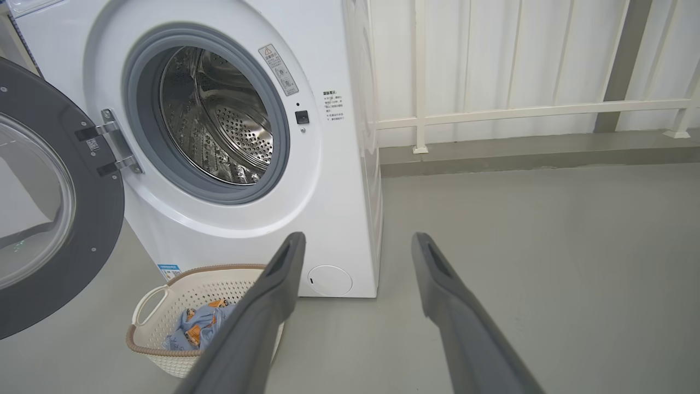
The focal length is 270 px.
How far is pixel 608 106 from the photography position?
1.016 metres

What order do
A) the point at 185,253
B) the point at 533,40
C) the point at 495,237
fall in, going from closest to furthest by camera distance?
the point at 185,253 < the point at 495,237 < the point at 533,40

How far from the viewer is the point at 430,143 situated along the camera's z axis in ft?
4.422

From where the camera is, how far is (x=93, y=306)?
766mm

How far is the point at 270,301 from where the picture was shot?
2.74 inches

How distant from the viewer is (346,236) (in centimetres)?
54.5

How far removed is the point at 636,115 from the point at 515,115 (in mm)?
532

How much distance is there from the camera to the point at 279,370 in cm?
52.7

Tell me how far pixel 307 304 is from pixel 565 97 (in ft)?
4.193

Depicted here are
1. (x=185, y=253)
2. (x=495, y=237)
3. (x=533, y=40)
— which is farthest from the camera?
(x=533, y=40)

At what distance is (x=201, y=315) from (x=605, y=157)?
4.906 feet

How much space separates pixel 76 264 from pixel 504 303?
86.1 cm

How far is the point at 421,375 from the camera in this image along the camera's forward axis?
1.594ft

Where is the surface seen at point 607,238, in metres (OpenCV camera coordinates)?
(0.714, 0.121, 0.716)

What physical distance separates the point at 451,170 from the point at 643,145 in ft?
2.443

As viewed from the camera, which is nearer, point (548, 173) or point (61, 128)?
point (61, 128)

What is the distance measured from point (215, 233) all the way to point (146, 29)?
399 millimetres

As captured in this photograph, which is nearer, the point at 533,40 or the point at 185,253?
the point at 185,253

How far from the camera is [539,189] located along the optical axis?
3.290 ft

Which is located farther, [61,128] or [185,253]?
[185,253]

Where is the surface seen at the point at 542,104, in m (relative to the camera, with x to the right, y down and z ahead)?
(0.816, -0.383, 1.114)

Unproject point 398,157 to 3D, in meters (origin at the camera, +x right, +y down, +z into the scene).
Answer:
(0.229, -0.174, 1.247)

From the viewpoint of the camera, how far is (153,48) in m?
0.430
